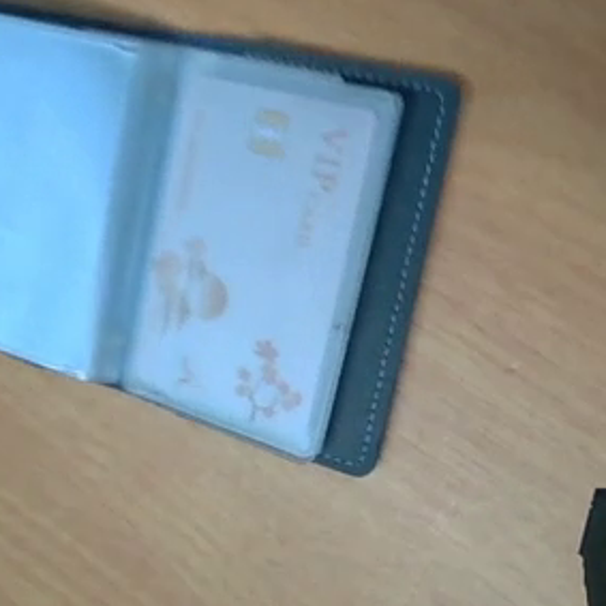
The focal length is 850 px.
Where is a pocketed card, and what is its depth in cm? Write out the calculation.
Pixel: (279, 153)
Edge pixels: (217, 425), (296, 70)
Size in the image = √((296 − 217)² + (425 − 70)²) = 364 px
Physical size ≈ 9.5 cm
Distance = focal length × physical size / size in the image = 850 × 9.5 / 364 = 22.2 cm
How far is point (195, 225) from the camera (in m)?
0.22
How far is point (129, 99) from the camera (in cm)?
22.5
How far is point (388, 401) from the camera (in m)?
0.21
